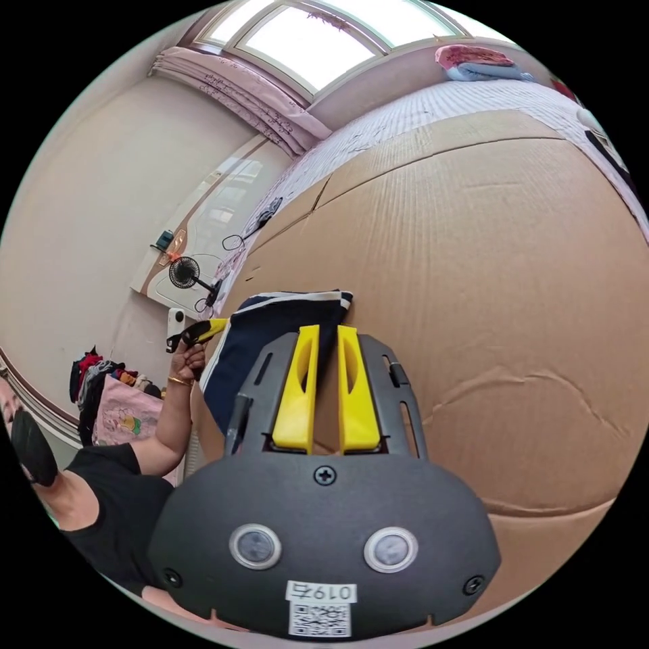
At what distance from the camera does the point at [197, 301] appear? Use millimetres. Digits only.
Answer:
1431
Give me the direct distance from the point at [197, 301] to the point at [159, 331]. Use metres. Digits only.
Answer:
0.474
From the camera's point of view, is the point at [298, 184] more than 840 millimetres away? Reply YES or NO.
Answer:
YES
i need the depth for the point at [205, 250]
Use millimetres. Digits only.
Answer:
1445
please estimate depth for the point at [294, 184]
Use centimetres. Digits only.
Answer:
124.5
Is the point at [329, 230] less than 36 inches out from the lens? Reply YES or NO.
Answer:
YES
